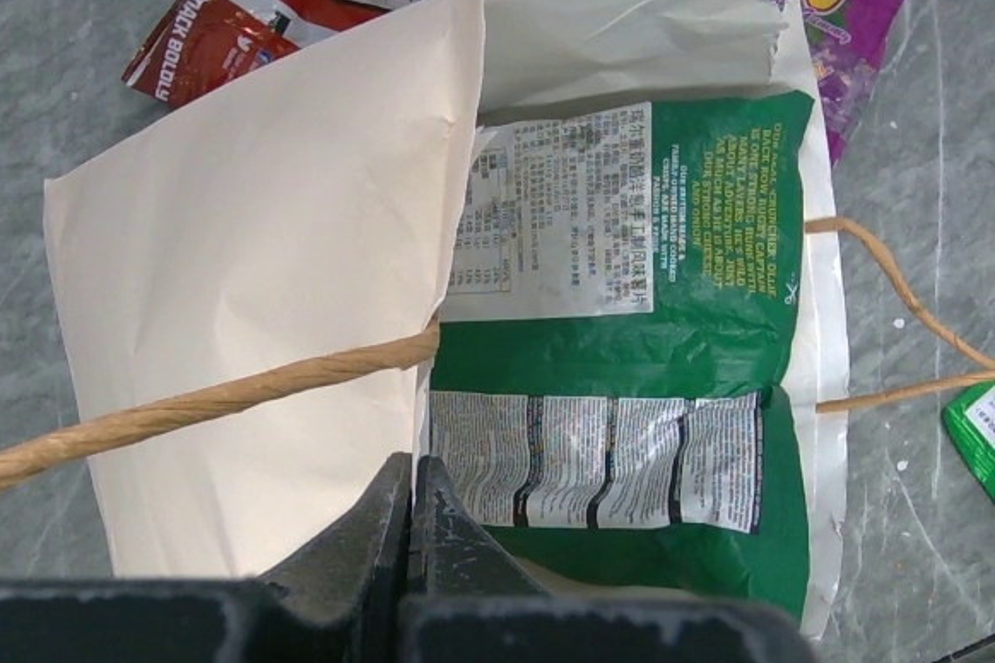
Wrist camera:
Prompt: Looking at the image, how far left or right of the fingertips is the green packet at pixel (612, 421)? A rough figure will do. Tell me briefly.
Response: Something like 61 millimetres to the right.

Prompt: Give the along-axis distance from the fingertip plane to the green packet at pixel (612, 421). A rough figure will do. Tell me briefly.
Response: 74 millimetres ahead.

